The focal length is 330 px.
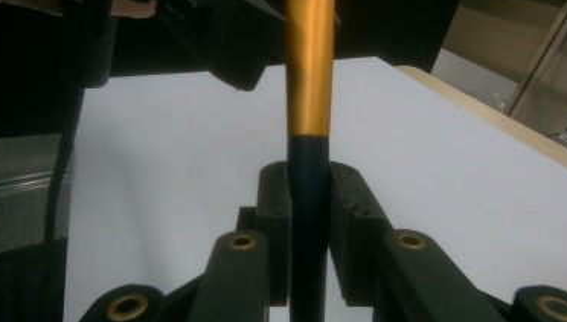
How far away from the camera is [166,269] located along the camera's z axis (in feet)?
0.746

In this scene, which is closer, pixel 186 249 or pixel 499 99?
pixel 186 249

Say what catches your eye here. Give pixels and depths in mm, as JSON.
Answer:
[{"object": "gold ferrule", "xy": [308, 67], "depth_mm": 87}]

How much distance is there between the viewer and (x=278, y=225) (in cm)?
7.4

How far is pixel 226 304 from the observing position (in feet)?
0.170

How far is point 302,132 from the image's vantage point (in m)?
0.087

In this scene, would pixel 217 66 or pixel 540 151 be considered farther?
pixel 540 151

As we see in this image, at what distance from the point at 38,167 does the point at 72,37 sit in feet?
4.295

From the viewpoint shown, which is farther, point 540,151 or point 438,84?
point 438,84

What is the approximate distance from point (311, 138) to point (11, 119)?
44.15 inches

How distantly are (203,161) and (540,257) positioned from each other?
11.93 inches

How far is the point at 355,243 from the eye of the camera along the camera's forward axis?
0.074 m

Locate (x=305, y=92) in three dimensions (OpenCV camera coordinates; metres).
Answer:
(0.006, -0.018, 0.088)

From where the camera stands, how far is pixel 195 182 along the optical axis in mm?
301

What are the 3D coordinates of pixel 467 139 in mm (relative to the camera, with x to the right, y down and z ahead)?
(225, -26, 412)

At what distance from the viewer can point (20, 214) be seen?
1034mm

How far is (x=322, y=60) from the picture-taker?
8.8cm

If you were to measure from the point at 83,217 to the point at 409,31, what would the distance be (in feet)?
4.094
